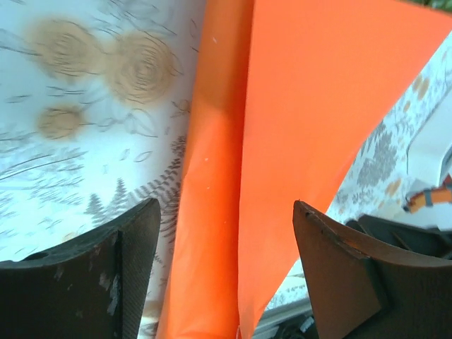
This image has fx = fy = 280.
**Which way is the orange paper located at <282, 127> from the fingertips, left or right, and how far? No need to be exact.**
right 4 centimetres

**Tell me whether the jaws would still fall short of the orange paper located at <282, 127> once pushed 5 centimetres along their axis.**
yes

